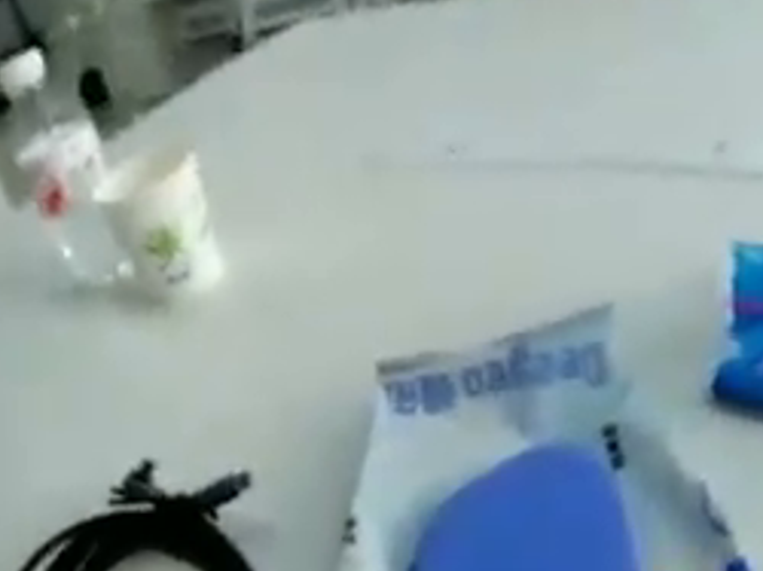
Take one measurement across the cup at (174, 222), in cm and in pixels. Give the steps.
Actual size: about 5.5 cm
Endpoints: (118, 238), (206, 214)
Size in pixels = sqrt((206 - 118)^2 + (238 - 214)^2) = 91 px
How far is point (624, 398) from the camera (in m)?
0.23
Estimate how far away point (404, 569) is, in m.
0.20
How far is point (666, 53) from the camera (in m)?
0.53
